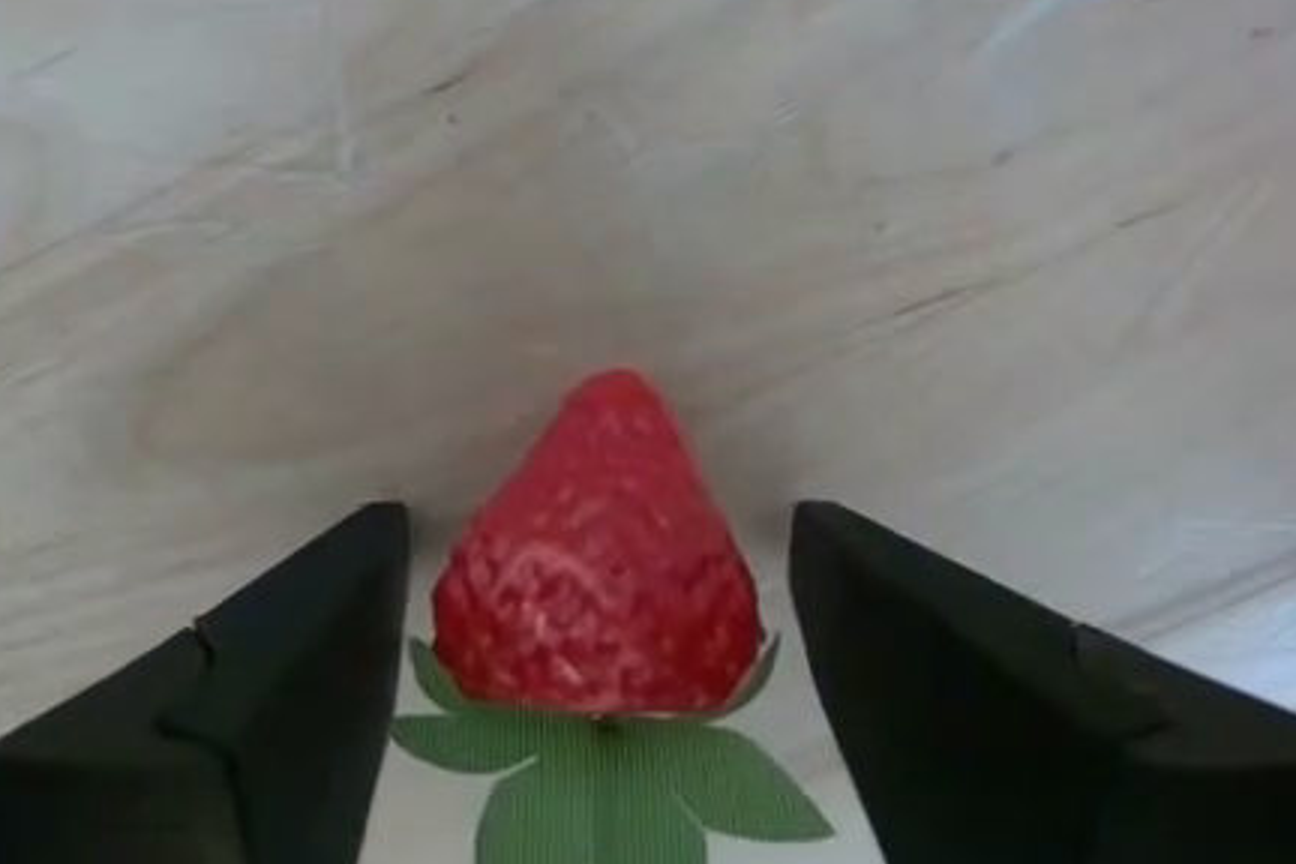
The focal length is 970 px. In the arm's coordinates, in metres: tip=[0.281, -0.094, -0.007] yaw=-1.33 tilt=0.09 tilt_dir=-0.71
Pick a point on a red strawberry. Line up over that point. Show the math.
Red strawberry: pixel (592, 601)
Spot straight below the gripper: (607, 553)
Gap right in the image ~ -0.004 m
Gap up in the image ~ 0.004 m
Image right, in the arm's axes = (cos(yaw), sin(yaw)) = (cos(-1.33), sin(-1.33)) = (0.238, -0.971)
Image up, in the arm's axes = (-sin(yaw), cos(yaw)) = (0.971, 0.238)
Move = gap right * image right + gap up * image up = -0.004 * (0.238, -0.971) + 0.004 * (0.971, 0.238) = (0.003, 0.005) m
Goal = tip + move = (0.281, -0.094) + (0.003, 0.005) = (0.284, -0.089) m
Length of the move = sqrt(0.003**2 + 0.005**2) = 0.006 m
Already lined up (within 0.02 m)? 0.006 < 0.02, so yes
